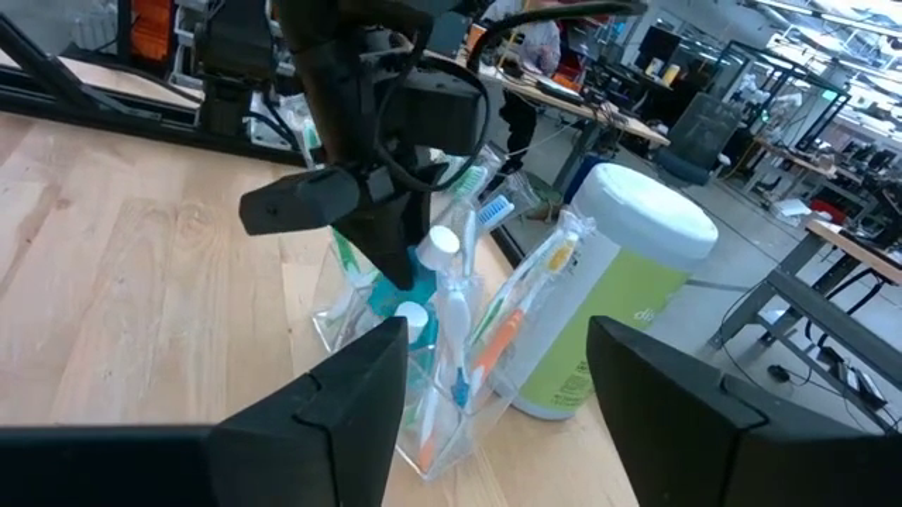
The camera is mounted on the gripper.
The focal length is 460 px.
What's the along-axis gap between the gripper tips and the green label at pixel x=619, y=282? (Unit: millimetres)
The green label at pixel x=619, y=282 is 208 mm ahead.

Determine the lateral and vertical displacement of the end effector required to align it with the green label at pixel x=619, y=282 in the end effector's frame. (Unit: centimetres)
You'd move 10.9 cm right and 7.9 cm down.

